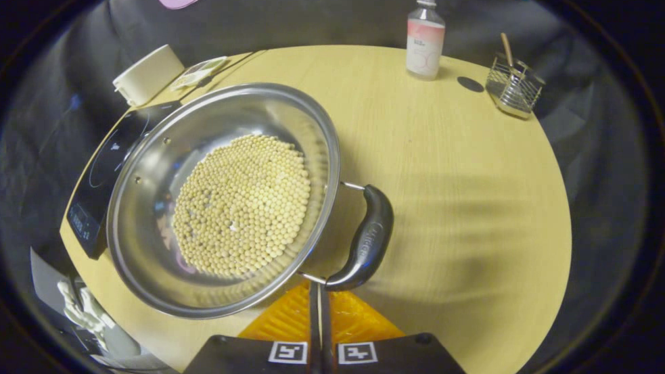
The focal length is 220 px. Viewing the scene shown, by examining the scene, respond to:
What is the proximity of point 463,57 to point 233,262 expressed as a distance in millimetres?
643

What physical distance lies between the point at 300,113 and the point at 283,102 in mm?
28

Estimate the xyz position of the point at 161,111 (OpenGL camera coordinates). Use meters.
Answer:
(-0.315, 0.165, -0.288)

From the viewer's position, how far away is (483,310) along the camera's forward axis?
0.142 m

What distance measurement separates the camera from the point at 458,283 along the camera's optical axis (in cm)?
16.3

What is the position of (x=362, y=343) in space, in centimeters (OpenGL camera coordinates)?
(1.3, -6.8, -6.3)

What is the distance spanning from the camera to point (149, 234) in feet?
0.640

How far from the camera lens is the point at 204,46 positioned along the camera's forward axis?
454 millimetres

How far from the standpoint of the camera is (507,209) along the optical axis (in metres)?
0.195

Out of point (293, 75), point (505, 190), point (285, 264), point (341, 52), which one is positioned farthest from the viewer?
point (341, 52)

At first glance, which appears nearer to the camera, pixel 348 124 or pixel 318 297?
pixel 318 297

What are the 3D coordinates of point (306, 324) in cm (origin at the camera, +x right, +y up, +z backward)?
(-1.2, -7.6, -8.5)

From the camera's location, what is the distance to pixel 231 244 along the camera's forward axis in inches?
8.03

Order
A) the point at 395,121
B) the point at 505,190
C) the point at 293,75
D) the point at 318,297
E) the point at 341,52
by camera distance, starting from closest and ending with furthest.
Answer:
the point at 318,297, the point at 505,190, the point at 395,121, the point at 293,75, the point at 341,52

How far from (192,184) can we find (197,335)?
0.217 m

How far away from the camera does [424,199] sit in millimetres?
214

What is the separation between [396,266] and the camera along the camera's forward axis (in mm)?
181

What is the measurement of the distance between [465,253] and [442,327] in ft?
0.283

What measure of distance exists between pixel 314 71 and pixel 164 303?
466mm

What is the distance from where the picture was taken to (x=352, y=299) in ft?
0.372

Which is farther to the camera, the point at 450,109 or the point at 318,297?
the point at 450,109
